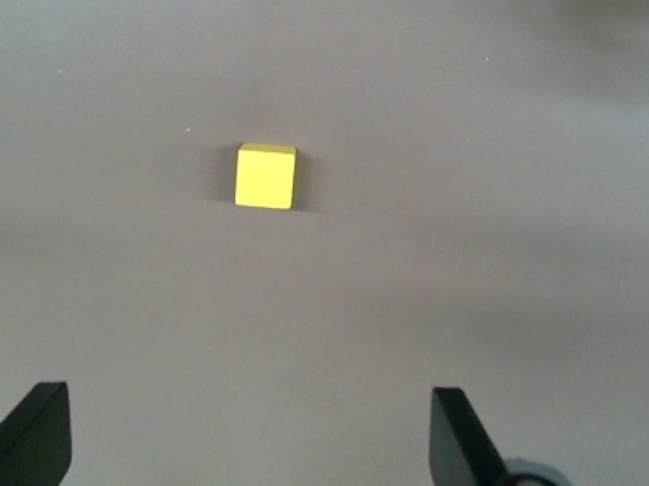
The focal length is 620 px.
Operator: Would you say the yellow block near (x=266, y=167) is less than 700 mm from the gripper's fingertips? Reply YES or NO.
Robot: YES.
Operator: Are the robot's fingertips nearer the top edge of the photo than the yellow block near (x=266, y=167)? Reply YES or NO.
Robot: NO.
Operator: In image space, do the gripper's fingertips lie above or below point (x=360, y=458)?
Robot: Above.
